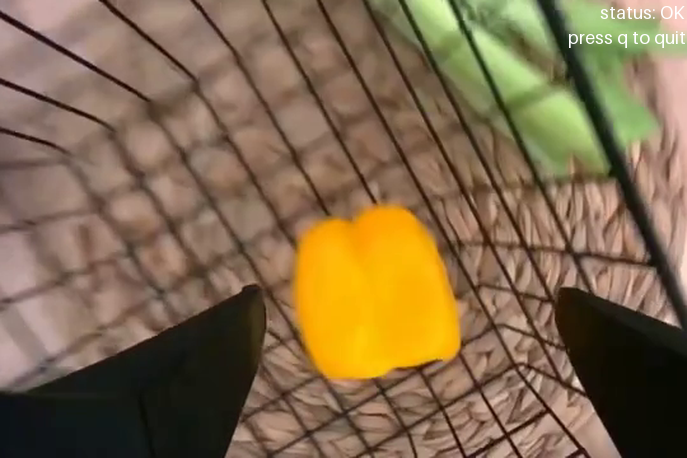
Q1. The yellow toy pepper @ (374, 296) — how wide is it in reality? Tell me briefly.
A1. Around 61 mm, I'd say.

